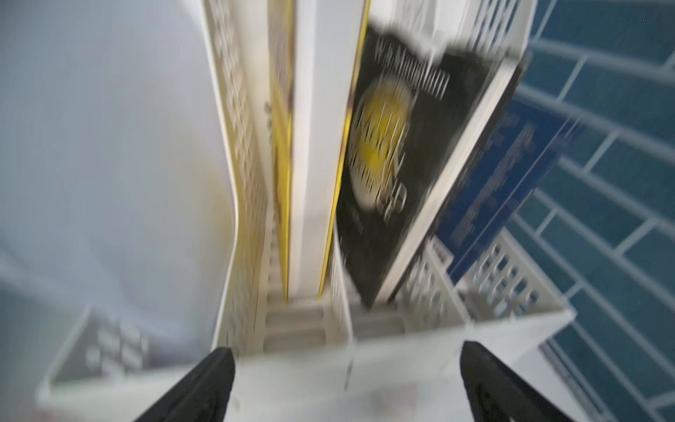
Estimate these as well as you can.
My fingers vs the white perforated book rack @ column 512, row 281: how far apart, left to right, in inches?
=> That's 6 inches to the right.
Distance from the jaw tips to the white perforated book rack @ column 512, row 281 along the approach axis, in inches?
=> 4 inches in the pointing direction.
